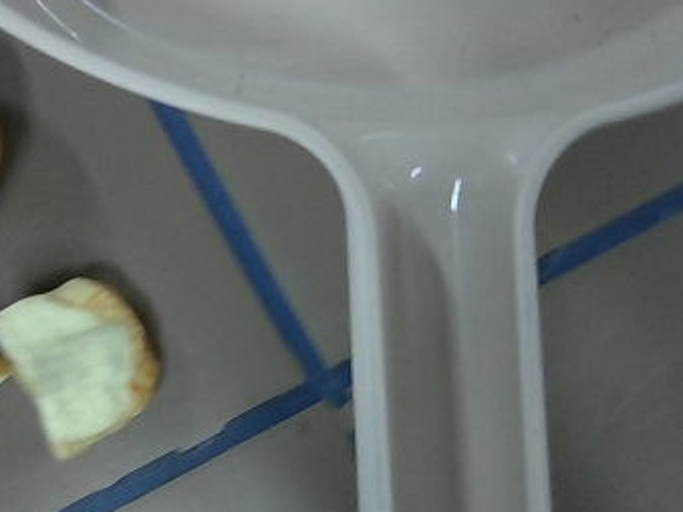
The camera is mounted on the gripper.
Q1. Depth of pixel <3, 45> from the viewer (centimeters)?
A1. 35.2 cm

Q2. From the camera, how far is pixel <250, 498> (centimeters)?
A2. 37.0 cm

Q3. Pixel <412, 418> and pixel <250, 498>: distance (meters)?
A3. 0.237 m

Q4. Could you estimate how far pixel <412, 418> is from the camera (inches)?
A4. 5.8 in

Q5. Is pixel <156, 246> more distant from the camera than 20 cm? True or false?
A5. true

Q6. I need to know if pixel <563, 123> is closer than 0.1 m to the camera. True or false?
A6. false

